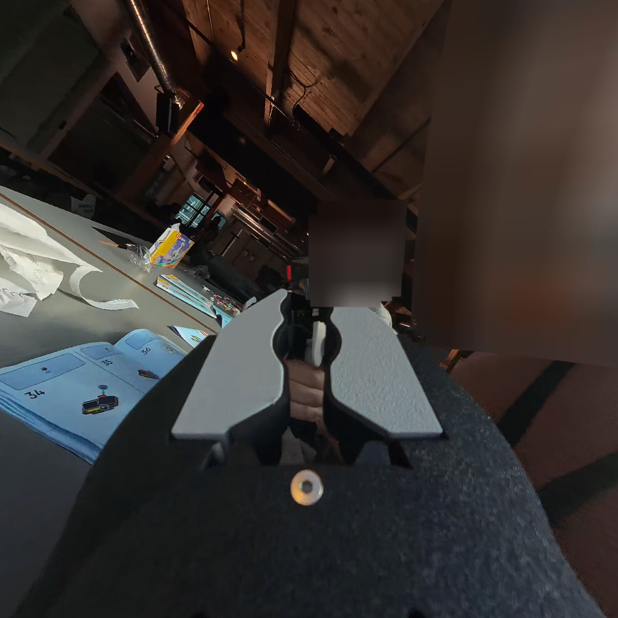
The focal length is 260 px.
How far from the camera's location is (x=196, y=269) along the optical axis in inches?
50.77

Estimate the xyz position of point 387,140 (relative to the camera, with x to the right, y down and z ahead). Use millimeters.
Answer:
(1055, -2268, 3490)

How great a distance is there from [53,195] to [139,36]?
7.902 ft

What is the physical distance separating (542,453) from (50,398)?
1.262 ft

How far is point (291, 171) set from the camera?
195.86 inches

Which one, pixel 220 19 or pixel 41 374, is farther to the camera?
pixel 220 19

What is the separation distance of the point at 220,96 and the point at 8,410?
5.938 meters

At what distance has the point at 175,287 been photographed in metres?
0.772

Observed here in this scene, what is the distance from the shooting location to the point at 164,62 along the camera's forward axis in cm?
389.4

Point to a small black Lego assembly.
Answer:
[296, 317]

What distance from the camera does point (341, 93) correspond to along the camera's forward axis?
10.773 ft

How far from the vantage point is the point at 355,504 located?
0.155 ft

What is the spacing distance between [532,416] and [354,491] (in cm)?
29.0

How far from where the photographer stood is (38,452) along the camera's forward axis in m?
0.150

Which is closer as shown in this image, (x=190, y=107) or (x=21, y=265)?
(x=21, y=265)

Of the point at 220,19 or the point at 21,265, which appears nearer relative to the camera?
the point at 21,265

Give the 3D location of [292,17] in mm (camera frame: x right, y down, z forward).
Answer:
(-180, -3160, 2808)

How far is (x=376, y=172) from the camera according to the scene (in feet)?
13.727
